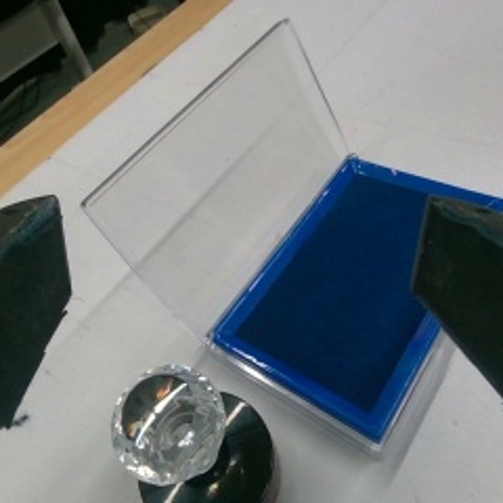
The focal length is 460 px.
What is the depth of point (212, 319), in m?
0.218
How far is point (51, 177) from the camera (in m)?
0.344
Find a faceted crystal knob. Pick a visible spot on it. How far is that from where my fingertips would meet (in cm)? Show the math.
Where the fingertips would meet: at (238, 232), depth: about 10.8 cm
Faceted crystal knob: at (170, 418), depth: about 13.3 cm
Ahead = object depth - fingertip depth = 13.3 - 10.8 = 2.5 cm
Right of the fingertips: about -1.9 cm
Down from the fingertips: about 5.3 cm
Distance = sqrt(ahead^2 + right^2 + down^2) = sqrt(2.5^2 + (-1.9)^2 + 5.3^2) = 6.2 cm
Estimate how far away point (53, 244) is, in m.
0.095
